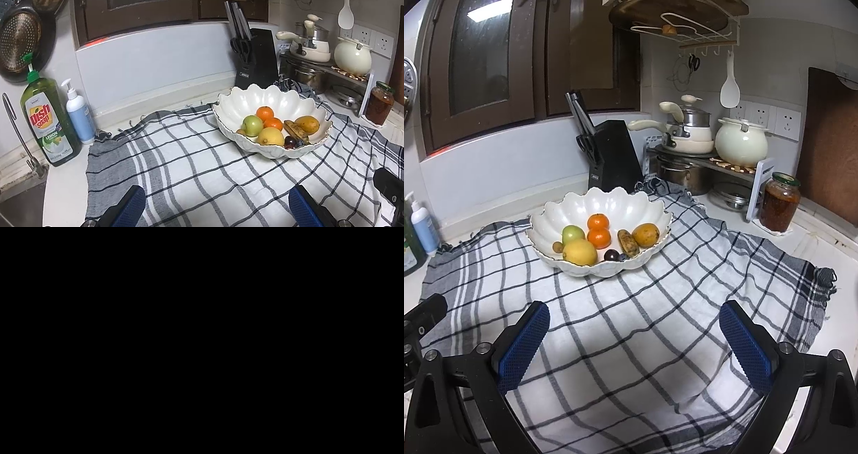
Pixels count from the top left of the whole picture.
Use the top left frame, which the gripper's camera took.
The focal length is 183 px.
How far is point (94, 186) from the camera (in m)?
0.300
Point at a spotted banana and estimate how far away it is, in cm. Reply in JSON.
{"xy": [296, 131], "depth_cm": 39.8}
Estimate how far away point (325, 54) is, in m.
0.565
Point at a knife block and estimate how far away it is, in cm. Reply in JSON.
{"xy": [256, 59], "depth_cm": 54.4}
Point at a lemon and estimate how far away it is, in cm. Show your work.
Position in the image: (270, 136)
Opposite edges: (257, 135), (284, 137)
Size in pixels = √((284 − 257)² + (137 − 135)²) = 27 px
True size ≈ 5.3 cm
Distance from the camera = focal length × true size ÷ size in pixels = 183 × 5.3 ÷ 27 = 35.9 cm
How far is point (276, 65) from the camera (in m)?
0.616
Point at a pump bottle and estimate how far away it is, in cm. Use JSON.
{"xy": [79, 115], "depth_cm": 36.7}
